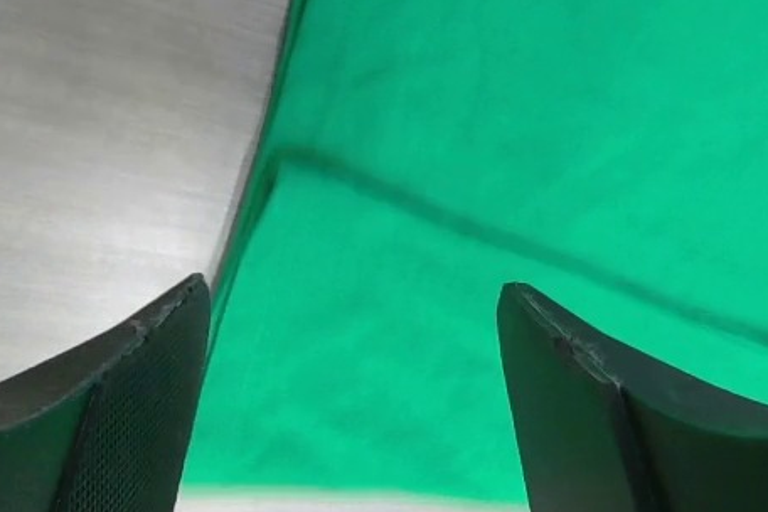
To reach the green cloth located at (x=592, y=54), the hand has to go right.
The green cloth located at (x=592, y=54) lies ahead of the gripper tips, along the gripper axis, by 112 millimetres.
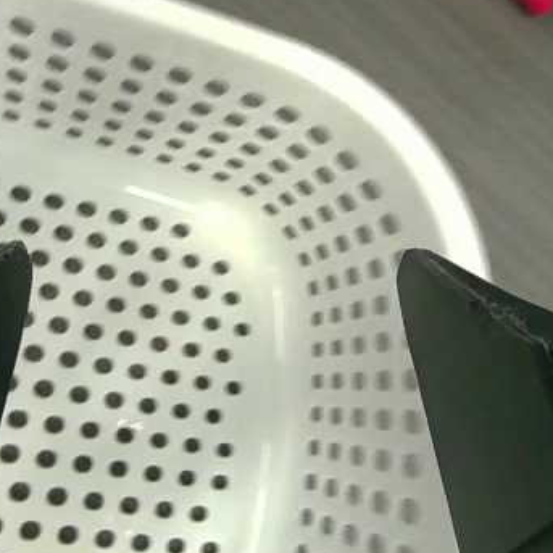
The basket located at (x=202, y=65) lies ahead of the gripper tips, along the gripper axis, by 61 millimetres.
